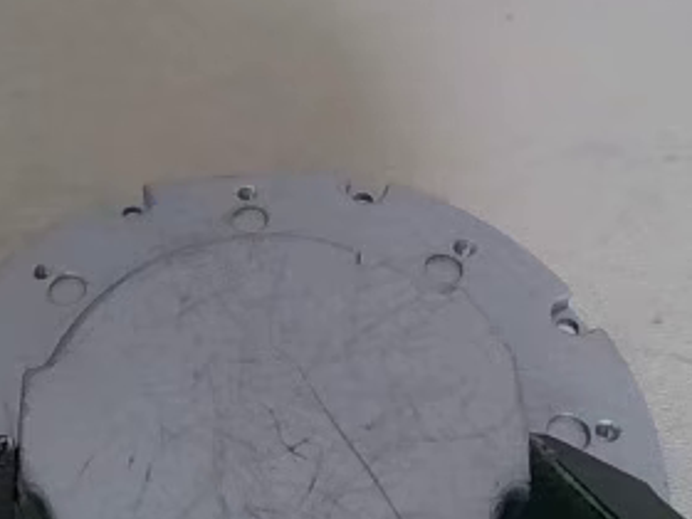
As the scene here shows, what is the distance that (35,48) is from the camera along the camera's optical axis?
21.2cm

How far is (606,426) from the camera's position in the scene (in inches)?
4.49

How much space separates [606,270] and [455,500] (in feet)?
0.301

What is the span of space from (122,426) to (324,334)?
25 mm

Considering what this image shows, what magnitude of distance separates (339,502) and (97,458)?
2.5cm

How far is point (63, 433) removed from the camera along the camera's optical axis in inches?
3.87

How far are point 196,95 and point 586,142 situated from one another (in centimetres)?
7.9

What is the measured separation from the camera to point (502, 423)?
0.104m

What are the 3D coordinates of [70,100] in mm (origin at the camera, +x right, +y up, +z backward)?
(-58, 34, -201)

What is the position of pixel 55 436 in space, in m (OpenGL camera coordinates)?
(-0.030, -0.018, -0.098)

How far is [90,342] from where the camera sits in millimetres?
106

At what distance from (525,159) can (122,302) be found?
0.365ft

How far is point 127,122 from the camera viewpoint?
0.197m

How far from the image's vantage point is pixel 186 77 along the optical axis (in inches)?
8.22

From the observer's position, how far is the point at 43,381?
4.02 inches

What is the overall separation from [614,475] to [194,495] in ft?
0.129

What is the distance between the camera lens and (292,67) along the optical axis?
0.214 meters

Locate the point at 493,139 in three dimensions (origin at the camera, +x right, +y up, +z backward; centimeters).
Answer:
(2.8, 2.3, -20.3)
